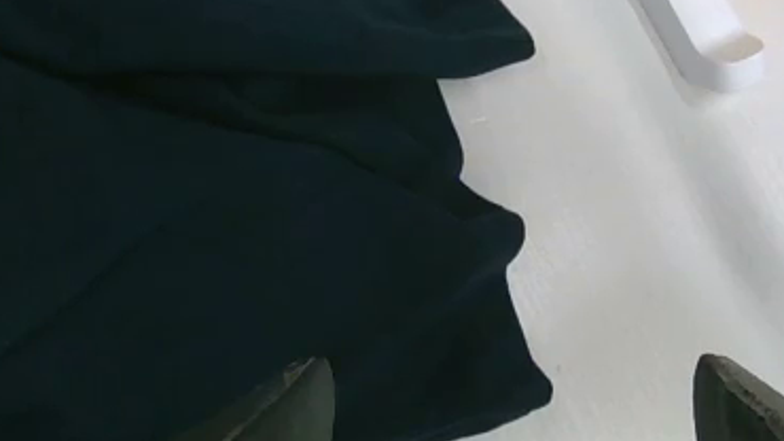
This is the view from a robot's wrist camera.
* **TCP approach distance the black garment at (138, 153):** 4.9 in
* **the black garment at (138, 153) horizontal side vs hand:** left
